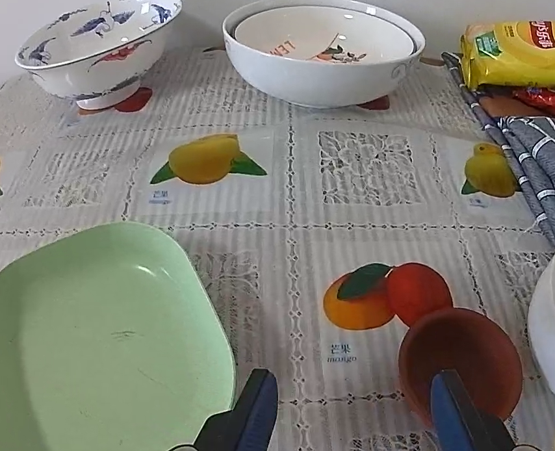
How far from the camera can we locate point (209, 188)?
0.298 meters

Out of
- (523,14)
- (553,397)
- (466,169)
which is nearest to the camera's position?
(553,397)

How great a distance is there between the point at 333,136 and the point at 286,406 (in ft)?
0.719

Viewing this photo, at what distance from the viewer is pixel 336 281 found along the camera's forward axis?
0.246m

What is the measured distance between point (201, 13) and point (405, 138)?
1.006ft

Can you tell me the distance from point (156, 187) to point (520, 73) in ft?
1.237

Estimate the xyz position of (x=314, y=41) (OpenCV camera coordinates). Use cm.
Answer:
(3.4, -21.5, 43.0)

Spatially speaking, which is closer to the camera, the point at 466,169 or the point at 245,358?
the point at 245,358

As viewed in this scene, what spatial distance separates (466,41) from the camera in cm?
40.2

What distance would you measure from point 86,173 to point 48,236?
2.64 inches

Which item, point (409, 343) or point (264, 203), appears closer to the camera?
point (409, 343)

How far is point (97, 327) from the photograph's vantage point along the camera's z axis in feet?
0.680

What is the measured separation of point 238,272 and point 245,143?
11.7cm

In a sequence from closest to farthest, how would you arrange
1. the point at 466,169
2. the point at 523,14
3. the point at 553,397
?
the point at 553,397 < the point at 466,169 < the point at 523,14

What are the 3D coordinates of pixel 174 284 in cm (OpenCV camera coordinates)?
(-5.8, 3.1, 21.7)

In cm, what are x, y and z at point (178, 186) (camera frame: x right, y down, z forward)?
(-7.5, -3.1, 29.7)

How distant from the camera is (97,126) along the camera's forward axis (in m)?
0.358

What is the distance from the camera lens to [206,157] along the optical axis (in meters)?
0.310

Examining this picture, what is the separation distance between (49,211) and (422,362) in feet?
0.959

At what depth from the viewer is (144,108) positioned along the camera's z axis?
37.5 cm

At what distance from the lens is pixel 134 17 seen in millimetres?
411

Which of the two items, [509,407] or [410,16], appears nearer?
[509,407]

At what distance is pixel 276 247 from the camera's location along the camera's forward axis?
264 millimetres
